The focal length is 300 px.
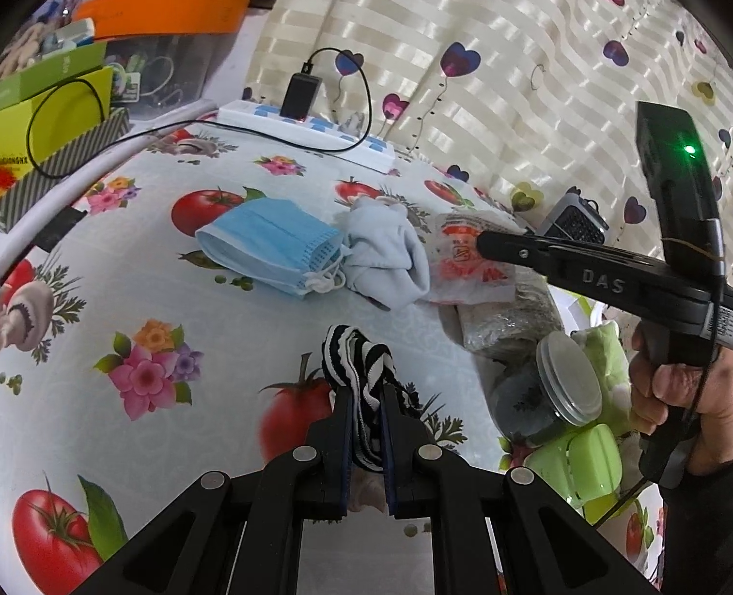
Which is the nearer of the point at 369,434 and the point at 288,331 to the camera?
the point at 369,434

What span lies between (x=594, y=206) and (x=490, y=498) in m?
0.711

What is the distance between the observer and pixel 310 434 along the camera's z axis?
0.290 ft

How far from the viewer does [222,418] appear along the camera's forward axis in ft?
0.396

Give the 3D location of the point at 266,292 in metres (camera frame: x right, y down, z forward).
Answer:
(-0.062, -0.004, 0.180)

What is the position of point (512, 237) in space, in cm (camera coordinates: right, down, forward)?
(8.2, -3.5, 15.1)

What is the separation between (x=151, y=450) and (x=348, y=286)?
160 millimetres

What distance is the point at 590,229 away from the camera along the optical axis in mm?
400

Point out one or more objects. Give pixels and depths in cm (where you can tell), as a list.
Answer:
- lidded glass jar [547,390]
- tomato-print tablecloth [121,289]: 13.5 cm

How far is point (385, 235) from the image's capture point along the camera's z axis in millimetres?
199

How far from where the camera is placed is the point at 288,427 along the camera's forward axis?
0.131 m

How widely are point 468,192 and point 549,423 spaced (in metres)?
0.454

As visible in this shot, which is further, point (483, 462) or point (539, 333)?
point (539, 333)

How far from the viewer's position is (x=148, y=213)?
180 millimetres

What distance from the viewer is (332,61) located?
358 mm

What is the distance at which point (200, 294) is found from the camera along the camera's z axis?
0.520 ft

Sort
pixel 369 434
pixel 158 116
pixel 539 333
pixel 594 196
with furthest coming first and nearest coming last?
pixel 594 196 → pixel 158 116 → pixel 539 333 → pixel 369 434

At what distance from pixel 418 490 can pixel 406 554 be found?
8.6 cm
